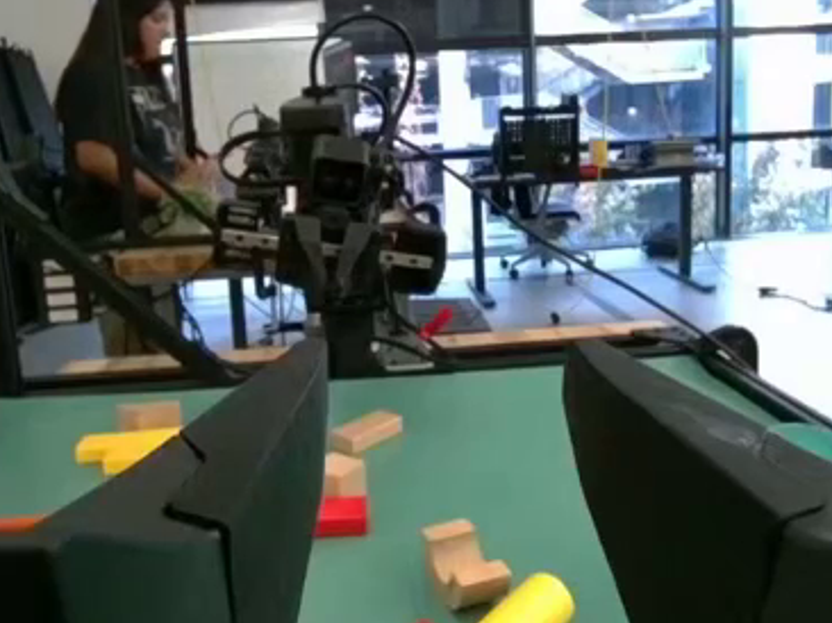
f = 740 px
in-plane offset from the gripper's centerline to the yellow bar at pixel (526, 621) (cm; use signs: + is right and up) = (+5.4, -24.0)
the red block at pixel (344, 510) in-plane TCP correction (cm; count right and up as positive) = (-4.5, -28.2)
the red block at pixel (344, 510) forward distance from tips along the tool axis (cm) = 31.6
the yellow bar at pixel (526, 621) forward offset from the jaw tips along the tool axis (cm) = 18.2
